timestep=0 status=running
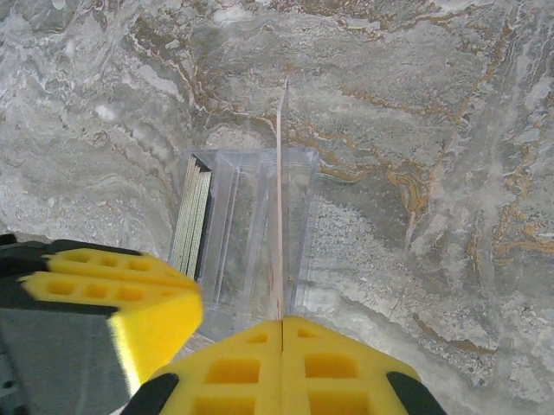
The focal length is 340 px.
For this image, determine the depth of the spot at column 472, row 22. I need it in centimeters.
18.8 cm, roughly.
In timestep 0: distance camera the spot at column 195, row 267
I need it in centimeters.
25.6 cm, roughly.
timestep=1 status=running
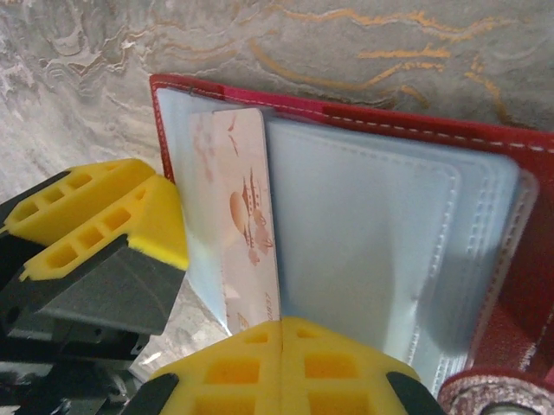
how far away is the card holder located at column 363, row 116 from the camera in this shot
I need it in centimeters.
The camera is 8.7 cm from the card holder located at column 363, row 116.
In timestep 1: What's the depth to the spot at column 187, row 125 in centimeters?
12.4 cm.
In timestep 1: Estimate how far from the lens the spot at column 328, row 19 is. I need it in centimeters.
I'd estimate 9.0 cm.
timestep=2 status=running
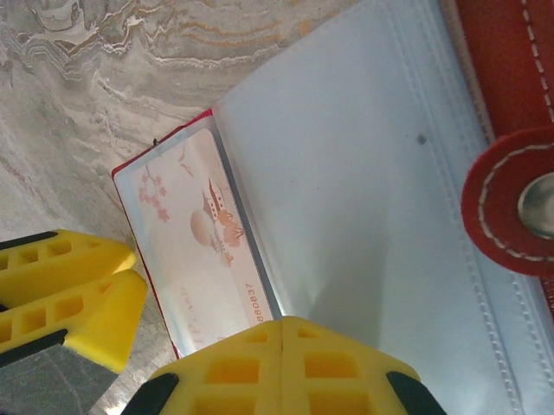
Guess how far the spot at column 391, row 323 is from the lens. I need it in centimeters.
About 8.4 cm.
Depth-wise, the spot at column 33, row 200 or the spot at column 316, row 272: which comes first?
It's the spot at column 316, row 272.
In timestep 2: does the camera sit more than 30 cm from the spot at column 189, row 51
No.
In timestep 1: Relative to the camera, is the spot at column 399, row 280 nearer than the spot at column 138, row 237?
Yes.
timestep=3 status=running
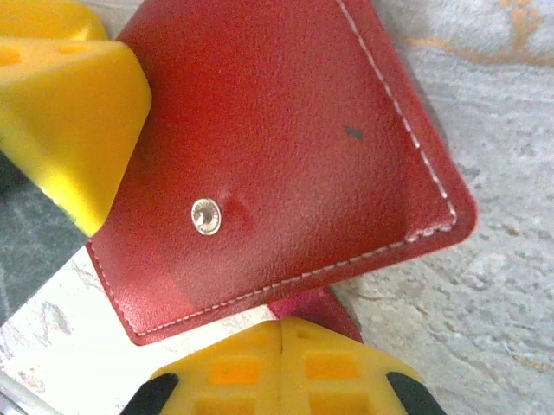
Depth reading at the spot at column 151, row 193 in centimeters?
Somewhere near 9.2 cm.
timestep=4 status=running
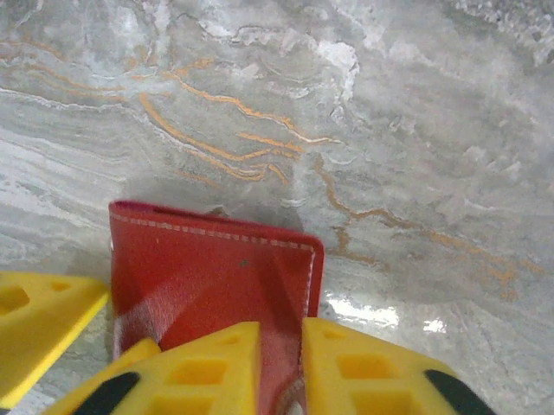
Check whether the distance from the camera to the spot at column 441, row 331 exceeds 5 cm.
Yes.
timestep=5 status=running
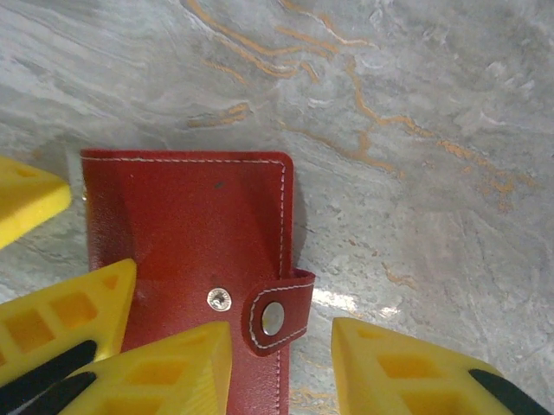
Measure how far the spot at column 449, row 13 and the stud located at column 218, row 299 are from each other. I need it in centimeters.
I'd say 12.2 cm.
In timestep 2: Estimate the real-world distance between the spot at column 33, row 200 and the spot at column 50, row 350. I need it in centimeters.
approx 17.3 cm
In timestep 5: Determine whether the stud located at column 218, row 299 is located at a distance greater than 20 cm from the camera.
No.
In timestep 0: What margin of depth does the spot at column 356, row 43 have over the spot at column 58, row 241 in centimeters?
Estimated 6.4 cm.
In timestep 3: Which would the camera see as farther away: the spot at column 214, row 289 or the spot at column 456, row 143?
The spot at column 214, row 289 sits farther back.
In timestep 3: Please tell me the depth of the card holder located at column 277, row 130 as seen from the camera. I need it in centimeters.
7.1 cm or so.
